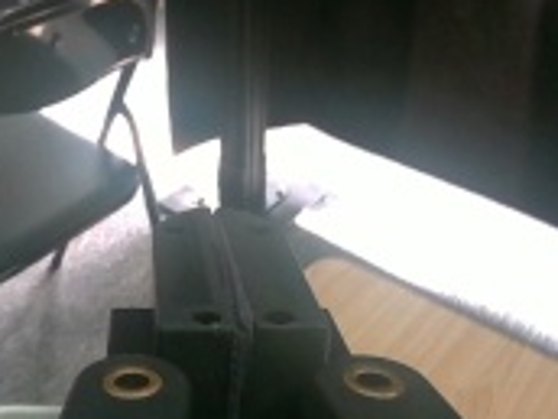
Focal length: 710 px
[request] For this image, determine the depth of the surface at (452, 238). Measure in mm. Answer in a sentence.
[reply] The camera sees the surface at (452, 238) at a depth of 1509 mm.
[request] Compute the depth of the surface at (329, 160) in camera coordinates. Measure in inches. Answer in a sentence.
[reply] Relative to the camera, the surface at (329, 160) sits at a depth of 68.1 in.
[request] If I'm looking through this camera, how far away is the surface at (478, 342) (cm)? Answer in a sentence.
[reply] The depth of the surface at (478, 342) is 61.6 cm.
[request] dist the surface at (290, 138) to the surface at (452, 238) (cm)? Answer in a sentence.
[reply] distance from the surface at (290, 138) to the surface at (452, 238) is roughly 46.6 cm
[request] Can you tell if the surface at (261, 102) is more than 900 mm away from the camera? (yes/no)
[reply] Yes.
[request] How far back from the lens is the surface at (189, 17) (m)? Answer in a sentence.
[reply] The surface at (189, 17) lies at roughly 1.451 m from the camera.
